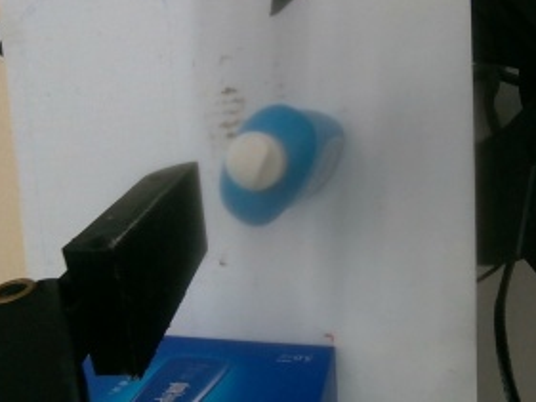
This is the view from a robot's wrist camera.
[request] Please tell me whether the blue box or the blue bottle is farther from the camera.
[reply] the blue box
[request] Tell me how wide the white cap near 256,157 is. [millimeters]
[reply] approx. 33mm
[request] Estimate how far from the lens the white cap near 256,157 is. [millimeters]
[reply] approx. 222mm
